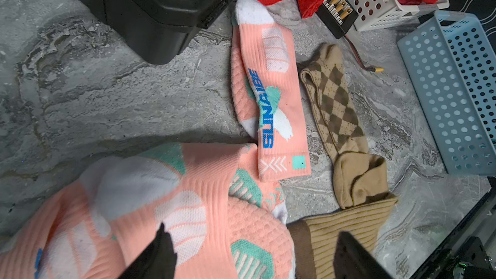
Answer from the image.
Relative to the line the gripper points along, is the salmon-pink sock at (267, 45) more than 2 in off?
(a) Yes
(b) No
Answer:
(b)
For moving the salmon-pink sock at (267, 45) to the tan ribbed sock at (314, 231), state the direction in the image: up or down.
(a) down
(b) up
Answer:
(a)
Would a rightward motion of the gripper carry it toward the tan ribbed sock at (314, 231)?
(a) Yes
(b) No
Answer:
(a)
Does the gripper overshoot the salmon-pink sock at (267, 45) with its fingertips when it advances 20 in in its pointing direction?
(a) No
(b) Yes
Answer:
(b)
